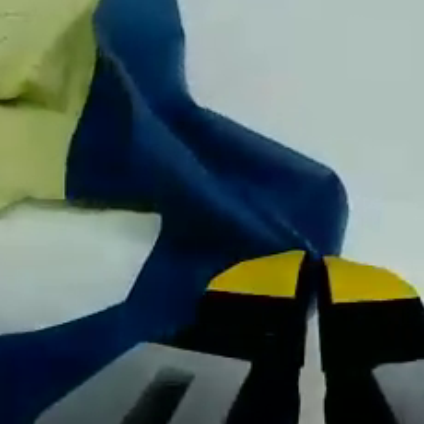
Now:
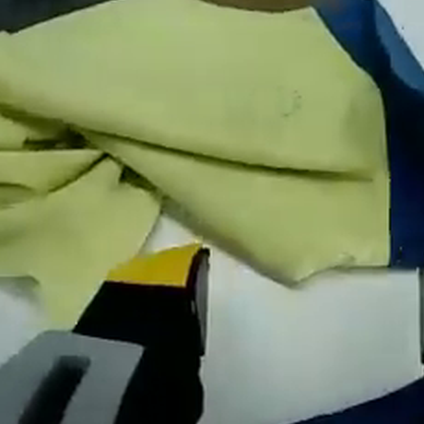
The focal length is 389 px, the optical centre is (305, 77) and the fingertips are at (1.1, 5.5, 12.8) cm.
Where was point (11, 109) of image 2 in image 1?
out of view
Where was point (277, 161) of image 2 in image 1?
out of view
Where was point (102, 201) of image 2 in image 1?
out of view
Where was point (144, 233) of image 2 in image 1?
out of view
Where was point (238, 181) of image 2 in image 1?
out of view
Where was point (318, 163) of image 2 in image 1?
[7, 90]
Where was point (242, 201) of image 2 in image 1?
out of view
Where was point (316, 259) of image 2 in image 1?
[7, 190]
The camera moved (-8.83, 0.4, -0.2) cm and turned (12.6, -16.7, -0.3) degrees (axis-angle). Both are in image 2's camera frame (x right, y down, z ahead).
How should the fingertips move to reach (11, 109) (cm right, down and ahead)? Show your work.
Match in image 1: out of view, so can't triangulate
Depth ≈ 14.1 cm
Right of the camera ≈ -13.5 cm
Down from the camera ≈ 1.5 cm
Offset = (right, down, depth) - fingertips = (-13.5, 1.5, 14.1) - (1.1, 5.5, 12.8) = (-14.6, -4.0, 1.3) cm
Between the fingers? no
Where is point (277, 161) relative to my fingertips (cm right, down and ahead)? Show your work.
Match in image 1: out of view, so can't triangulate
Depth ≈ 16.9 cm
Right of the camera = (x - centre x) * depth / focal length = (277 - 305) * 16.9 / 389 = -1.2 cm
Down from the camera = (y - centre y) * depth / focal length = (161 - 77) * 16.9 / 389 = 3.6 cm
Offset = (right, down, depth) - fingertips = (-1.2, 3.6, 16.9) - (1.1, 5.5, 12.8) = (-2.3, -1.9, 4.1) cm
Between the fingers? no
